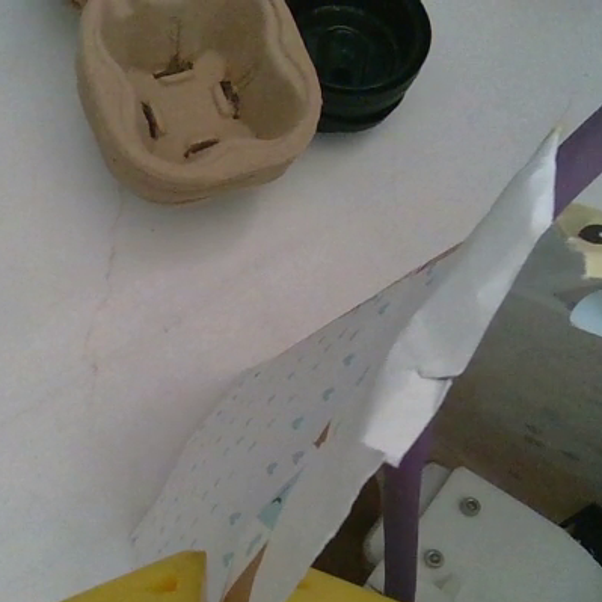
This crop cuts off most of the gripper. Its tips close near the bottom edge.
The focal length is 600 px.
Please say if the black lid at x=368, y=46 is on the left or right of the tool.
right
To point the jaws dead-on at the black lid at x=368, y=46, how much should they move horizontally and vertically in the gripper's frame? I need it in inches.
right 3.4 / up 3.5
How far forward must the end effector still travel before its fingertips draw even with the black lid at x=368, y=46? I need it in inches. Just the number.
12.6
